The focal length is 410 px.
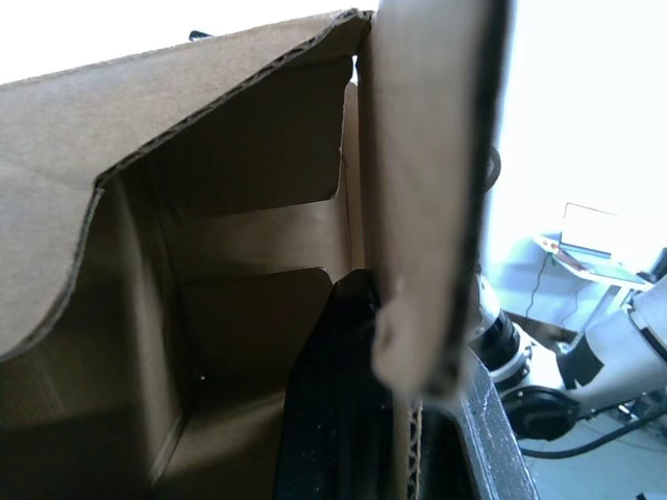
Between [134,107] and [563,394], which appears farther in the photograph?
[563,394]

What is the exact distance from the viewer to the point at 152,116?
0.171 ft

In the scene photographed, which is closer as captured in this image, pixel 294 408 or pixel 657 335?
pixel 294 408

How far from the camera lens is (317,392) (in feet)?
0.212

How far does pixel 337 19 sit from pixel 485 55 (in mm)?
26

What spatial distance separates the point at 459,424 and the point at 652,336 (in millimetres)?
328

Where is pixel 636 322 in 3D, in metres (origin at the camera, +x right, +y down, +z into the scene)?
(0.235, 0.056, 0.311)

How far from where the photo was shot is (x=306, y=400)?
2.50 inches

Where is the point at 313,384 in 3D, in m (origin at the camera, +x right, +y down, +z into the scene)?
(-0.003, 0.022, 0.066)

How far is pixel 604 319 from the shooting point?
340 millimetres

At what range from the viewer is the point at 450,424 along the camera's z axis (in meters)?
0.061

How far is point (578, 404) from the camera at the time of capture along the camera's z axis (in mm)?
341

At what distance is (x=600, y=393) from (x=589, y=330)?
0.051 meters

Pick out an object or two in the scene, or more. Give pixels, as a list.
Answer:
- box [210,260]

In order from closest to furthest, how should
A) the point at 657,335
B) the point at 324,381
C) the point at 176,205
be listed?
1. the point at 324,381
2. the point at 176,205
3. the point at 657,335

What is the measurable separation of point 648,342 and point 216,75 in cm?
36.7

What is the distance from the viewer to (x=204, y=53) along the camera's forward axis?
5.7cm

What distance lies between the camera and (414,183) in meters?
0.061
